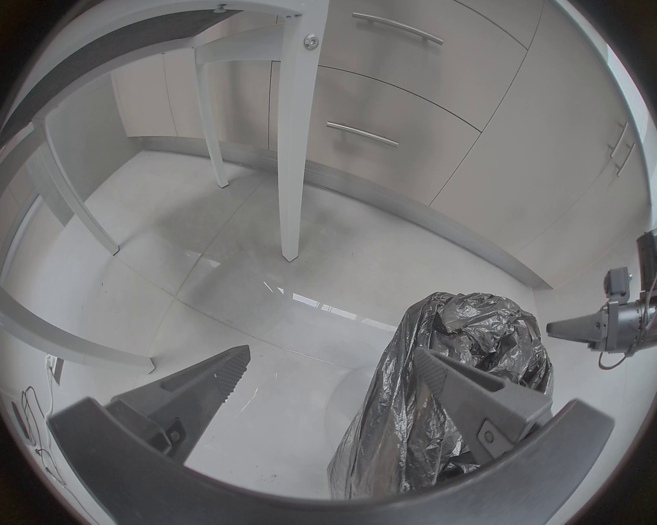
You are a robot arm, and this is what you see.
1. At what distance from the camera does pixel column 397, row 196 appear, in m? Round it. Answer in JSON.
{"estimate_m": 0.49}
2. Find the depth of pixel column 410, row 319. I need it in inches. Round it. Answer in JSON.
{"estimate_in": 4}
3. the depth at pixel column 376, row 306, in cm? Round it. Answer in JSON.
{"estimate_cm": 37}
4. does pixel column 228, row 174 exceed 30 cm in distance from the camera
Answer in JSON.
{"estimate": true}
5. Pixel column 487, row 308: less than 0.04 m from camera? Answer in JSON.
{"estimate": false}
